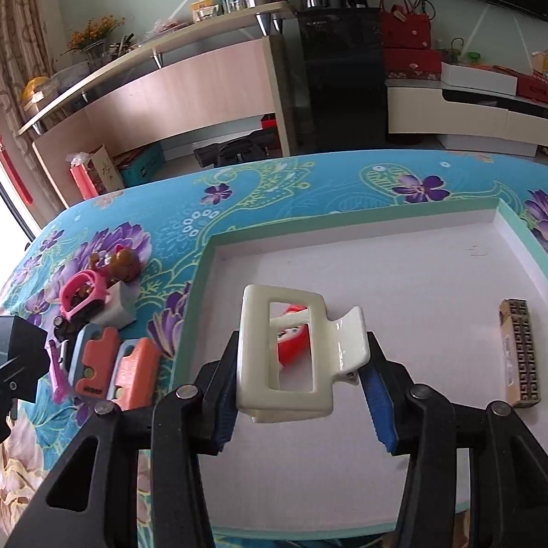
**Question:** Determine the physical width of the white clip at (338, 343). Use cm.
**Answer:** 4.3 cm

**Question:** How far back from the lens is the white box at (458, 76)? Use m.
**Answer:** 0.929 m

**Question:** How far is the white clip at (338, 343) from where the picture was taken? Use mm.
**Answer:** 100 mm

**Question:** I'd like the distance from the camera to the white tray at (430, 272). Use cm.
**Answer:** 21.7 cm

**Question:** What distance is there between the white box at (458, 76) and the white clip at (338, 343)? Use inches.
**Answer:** 56.1 in

